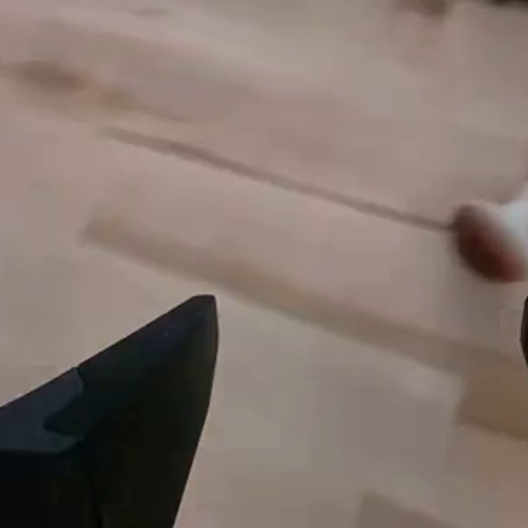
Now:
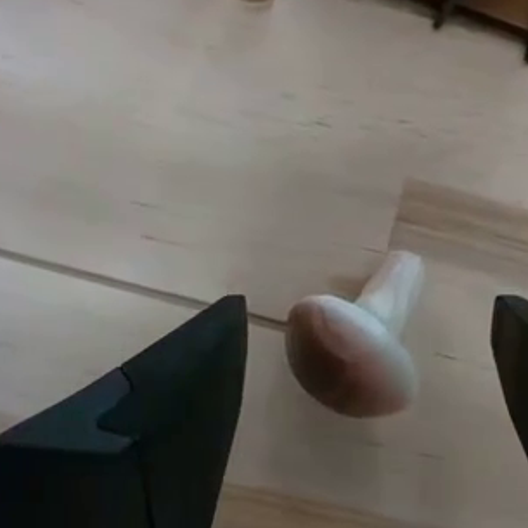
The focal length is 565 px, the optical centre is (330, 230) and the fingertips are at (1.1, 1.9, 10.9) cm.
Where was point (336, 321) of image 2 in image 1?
[484, 216]
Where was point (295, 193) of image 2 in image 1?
[458, 141]
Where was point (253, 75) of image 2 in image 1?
[431, 66]
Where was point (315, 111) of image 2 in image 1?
[476, 88]
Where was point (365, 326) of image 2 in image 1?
[504, 222]
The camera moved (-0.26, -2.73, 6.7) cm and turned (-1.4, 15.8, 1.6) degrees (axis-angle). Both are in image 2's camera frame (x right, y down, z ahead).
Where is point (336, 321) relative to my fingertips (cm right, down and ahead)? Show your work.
Match in image 1: (484, 216)
Lens distortion: small
Without the rotation = (484, 216) rotated by (1.4, -15.8, -1.6) degrees = (324, 201)
Parallax in y = 201 − 321 = -120 px
Pixels from centre = 201 − 230 = -29 px
Depth = (focal length × move down − pixels from centre × move ahead) / parallax = (565 × (-2.73) − (-29) × 6.7) / (-120) = (-1542.45 − (-194.3)) / (-120) = -1348.15 / (-120) = 11.2 cm
Right of the camera = (x − centre x) × depth / focal length = (336 − 330) × 11.2 / 565 = 0.1 cm
Down from the camera = (y − centre y) × depth / focal length = (321 − 230) × 11.2 / 565 = 1.8 cm
From the fingertips = (right, down, depth) − fingertips = (0.1, 1.8, 11.2) − (1.1, 1.9, 10.9) = (-1.0, -0.1, 0.3) cm
Is that point where the fingertips would close? yes
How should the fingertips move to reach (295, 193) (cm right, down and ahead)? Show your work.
Match in image 1: (458, 141)
Lens distortion: small
Without the rotation = (458, 141) rotated by (1.4, -15.8, -1.6) degrees = (298, 128)
Parallax in y = 128 − 193 = -65 px
Pixels from centre = 128 − 230 = -102 px
Depth = (focal length × move down − pixels from centre × move ahead) / parallax = (565 × (-2.73) − (-102) × 6.7) / (-65) = (-1542.45 − (-683.4)) / (-65) = -859.05 / (-65) = 13.2 cm
Right of the camera = (x − centre x) × depth / focal length = (295 − 330) × 13.2 / 565 = -0.8 cm
Down from the camera = (y − centre y) × depth / focal length = (193 − 230) × 13.2 / 565 = -0.9 cm
From the fingertips = (right, down, depth) − fingertips = (-0.8, -0.9, 13.2) − (1.1, 1.9, 10.9) = (-1.9, -2.8, 2.3) cm
Is that point where the fingertips would close? no
